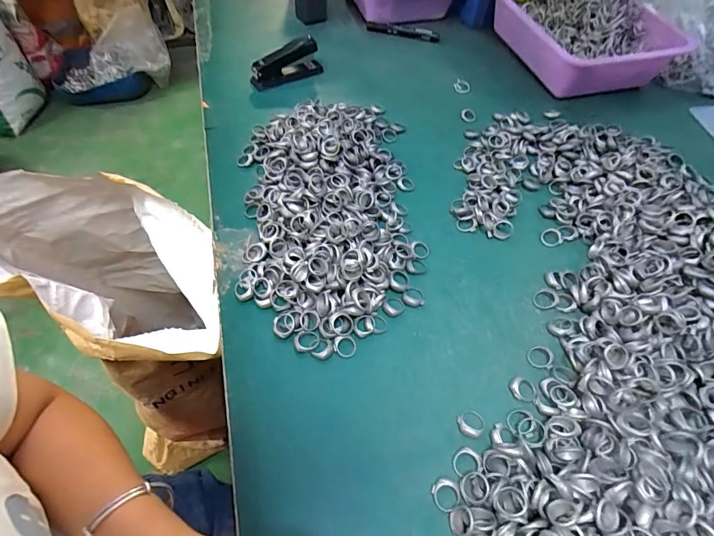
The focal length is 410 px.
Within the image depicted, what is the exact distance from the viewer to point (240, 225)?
1.643 ft

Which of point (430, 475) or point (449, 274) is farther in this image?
point (449, 274)

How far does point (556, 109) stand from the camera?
2.241 ft

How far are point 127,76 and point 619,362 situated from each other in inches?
83.58

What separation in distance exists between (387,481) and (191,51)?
2499 millimetres

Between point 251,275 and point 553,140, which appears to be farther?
point 553,140

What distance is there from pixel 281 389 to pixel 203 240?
10.10 inches

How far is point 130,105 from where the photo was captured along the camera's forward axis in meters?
1.948

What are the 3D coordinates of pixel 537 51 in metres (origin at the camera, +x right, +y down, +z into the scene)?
(0.301, -0.364, 0.719)

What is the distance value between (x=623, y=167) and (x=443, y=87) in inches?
12.19

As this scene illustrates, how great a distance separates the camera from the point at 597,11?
71.9 cm

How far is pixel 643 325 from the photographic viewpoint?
42.0 centimetres

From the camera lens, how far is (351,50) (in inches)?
30.32

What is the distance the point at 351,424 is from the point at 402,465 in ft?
0.174

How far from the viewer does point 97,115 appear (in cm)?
186.7

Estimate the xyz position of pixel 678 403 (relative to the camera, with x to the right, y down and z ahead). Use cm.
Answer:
(27.7, 11.7, 38.0)

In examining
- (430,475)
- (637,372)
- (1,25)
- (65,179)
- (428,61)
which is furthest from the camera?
(1,25)

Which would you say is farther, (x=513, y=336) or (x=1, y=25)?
(x=1, y=25)

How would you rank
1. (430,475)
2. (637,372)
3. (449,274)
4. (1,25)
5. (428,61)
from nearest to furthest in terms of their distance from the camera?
(430,475), (637,372), (449,274), (428,61), (1,25)

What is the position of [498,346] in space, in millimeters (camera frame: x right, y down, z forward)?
(140, 79, 422)

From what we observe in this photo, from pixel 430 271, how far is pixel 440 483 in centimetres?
21.8

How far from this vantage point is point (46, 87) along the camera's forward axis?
194.4 centimetres

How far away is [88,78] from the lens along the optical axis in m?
1.875
